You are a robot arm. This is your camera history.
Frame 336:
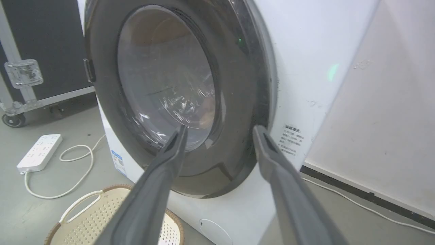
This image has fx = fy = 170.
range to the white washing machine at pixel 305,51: 8 inches
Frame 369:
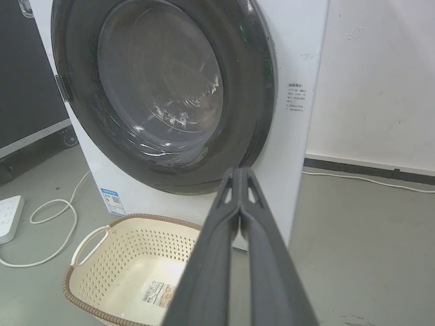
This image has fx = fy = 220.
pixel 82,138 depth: 25 inches
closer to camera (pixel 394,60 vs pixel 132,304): pixel 132,304
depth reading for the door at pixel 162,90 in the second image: 20 inches
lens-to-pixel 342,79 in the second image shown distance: 30 inches
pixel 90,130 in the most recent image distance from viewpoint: 22 inches
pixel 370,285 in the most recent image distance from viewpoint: 21 inches
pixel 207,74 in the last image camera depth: 17 inches
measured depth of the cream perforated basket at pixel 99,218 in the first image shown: 19 inches
